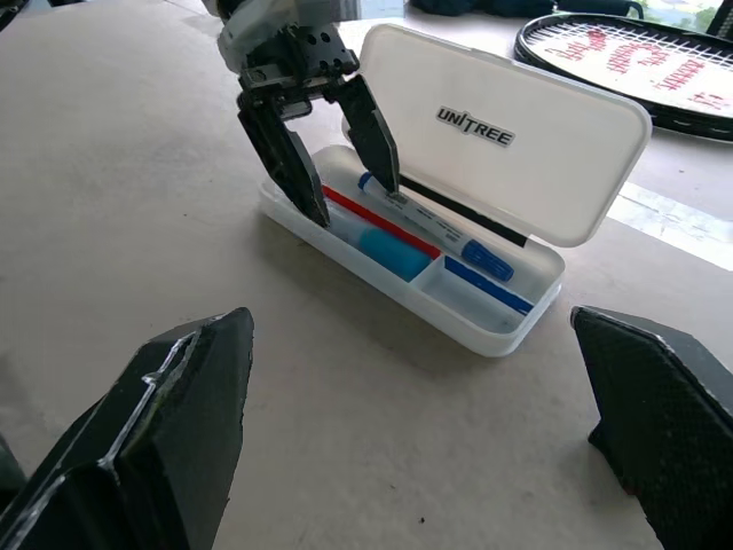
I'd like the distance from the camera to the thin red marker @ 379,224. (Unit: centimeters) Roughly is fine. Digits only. 28
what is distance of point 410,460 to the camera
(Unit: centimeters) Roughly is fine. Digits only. 19
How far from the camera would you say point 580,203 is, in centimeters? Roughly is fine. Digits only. 27
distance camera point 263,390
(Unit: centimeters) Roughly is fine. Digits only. 21
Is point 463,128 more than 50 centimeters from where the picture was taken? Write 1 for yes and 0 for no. 0
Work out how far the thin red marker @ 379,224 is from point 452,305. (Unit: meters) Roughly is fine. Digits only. 0.07
